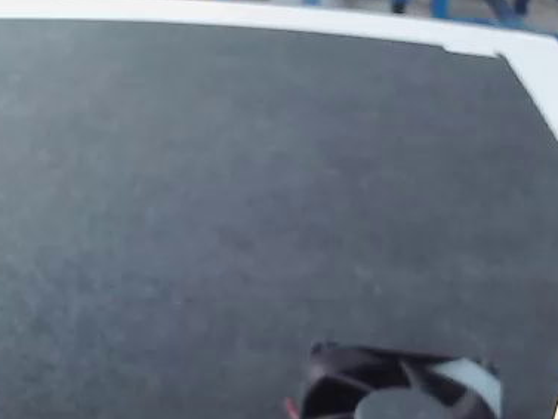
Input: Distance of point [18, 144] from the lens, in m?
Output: 0.626
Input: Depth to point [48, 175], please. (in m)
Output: 0.582
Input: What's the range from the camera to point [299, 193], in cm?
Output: 58.2
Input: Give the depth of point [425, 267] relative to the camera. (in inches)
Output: 19.9
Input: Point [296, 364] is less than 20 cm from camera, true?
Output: Nope.
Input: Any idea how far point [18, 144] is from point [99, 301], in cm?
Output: 23.2
